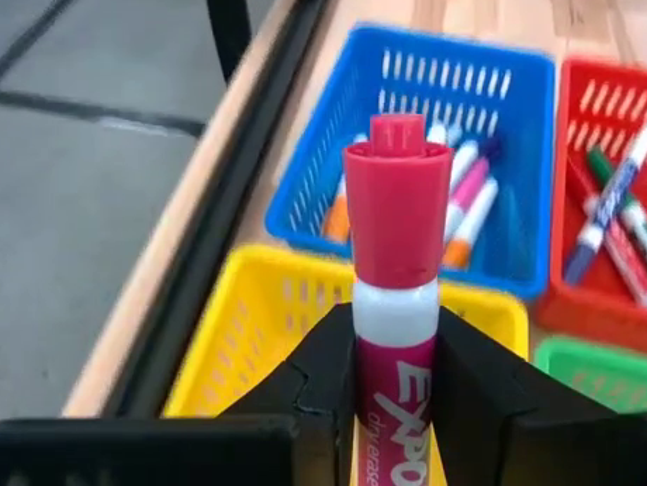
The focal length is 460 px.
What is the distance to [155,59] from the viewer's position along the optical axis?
1743 mm

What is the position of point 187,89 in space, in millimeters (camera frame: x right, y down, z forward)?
(-477, -542, 1643)

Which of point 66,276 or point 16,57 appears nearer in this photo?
point 66,276

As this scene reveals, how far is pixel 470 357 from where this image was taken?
7.5 cm

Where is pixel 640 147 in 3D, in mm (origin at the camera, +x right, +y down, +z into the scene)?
(174, -53, 239)

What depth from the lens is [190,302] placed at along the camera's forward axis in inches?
8.50

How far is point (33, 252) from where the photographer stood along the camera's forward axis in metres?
1.280

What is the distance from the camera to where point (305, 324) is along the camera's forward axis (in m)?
0.202

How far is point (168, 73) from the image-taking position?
1.692m

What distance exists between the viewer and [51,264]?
125.7 centimetres

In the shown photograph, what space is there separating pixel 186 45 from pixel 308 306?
1.853 metres

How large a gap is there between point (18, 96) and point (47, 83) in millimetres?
101

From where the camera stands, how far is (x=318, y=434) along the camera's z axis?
42 millimetres

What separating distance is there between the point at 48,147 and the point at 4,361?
0.718 metres

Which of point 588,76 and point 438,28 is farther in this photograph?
point 438,28

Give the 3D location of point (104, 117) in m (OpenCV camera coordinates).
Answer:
(-0.734, -0.421, 1.576)

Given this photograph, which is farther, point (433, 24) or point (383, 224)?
point (433, 24)

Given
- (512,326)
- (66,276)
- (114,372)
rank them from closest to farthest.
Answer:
1. (512,326)
2. (114,372)
3. (66,276)

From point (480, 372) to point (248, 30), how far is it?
1.252 ft

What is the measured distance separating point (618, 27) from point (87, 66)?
1.834 m

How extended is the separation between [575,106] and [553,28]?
0.456ft

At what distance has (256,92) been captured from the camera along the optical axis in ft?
0.967

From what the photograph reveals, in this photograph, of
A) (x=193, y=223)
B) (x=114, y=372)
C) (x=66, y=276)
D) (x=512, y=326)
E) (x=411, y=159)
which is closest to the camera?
(x=411, y=159)
